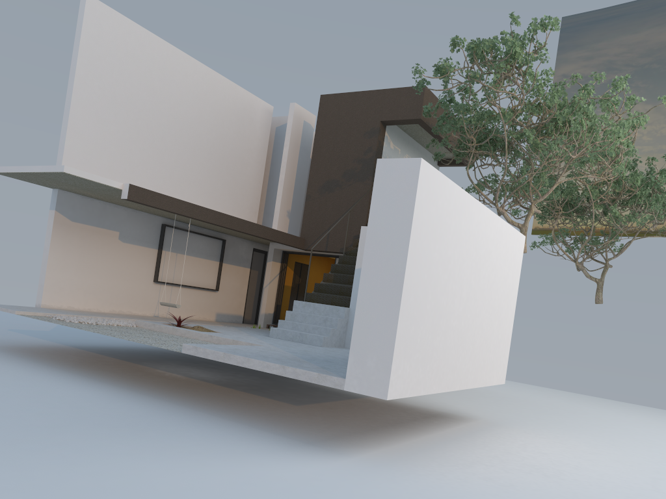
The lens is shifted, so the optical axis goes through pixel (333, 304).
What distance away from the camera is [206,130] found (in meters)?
13.3

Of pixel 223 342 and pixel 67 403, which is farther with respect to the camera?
pixel 223 342

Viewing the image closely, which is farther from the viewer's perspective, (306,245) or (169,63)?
(306,245)

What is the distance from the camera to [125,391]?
7394mm

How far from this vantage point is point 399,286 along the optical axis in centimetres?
554

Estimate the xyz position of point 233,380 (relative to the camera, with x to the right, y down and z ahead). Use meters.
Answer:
(-1.67, 1.29, 9.66)

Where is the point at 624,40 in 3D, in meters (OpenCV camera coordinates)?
(10.90, -9.86, 21.50)

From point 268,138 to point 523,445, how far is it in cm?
1070

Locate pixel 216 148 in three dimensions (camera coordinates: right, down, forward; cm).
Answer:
(-277, -369, 1363)

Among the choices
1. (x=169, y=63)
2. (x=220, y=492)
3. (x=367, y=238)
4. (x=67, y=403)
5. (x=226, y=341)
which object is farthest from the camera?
(x=169, y=63)

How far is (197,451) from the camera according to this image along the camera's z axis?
5144 mm

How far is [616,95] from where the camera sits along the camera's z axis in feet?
31.9

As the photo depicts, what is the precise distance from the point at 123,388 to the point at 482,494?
189 inches

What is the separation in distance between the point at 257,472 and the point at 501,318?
4.98m

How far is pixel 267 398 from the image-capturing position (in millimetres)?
8372

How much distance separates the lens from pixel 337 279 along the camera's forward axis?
11467 mm

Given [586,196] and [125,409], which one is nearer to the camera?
[125,409]

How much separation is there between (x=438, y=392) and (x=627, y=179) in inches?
440

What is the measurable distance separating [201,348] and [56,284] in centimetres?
529

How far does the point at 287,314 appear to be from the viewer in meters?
10.7

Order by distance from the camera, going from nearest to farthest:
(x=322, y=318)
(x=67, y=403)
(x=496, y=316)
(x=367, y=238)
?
(x=367, y=238) → (x=67, y=403) → (x=496, y=316) → (x=322, y=318)

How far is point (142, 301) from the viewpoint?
12.3 m

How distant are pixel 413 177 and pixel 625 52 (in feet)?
67.3
